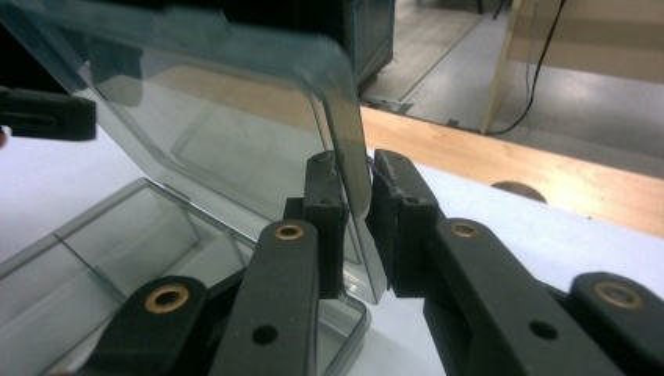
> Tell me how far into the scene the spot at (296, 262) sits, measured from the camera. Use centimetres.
6.5 centimetres
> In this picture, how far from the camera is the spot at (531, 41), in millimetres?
1211 millimetres
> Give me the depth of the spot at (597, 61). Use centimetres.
113.6 centimetres
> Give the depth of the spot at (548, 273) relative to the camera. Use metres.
0.217 metres
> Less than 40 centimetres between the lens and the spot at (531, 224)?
Yes
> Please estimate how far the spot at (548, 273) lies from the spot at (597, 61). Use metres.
1.282 metres
